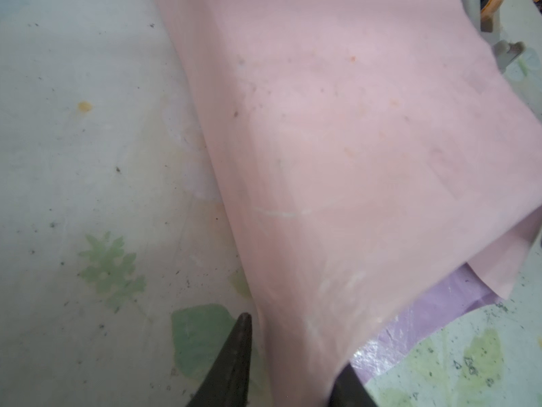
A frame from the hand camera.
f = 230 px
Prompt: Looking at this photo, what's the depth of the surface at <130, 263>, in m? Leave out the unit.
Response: 0.115

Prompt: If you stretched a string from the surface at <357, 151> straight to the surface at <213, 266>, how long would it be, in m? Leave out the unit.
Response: 0.093

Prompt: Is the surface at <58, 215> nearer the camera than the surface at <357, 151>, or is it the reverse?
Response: surface at <357, 151>

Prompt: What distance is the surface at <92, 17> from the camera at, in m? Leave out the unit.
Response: 0.144

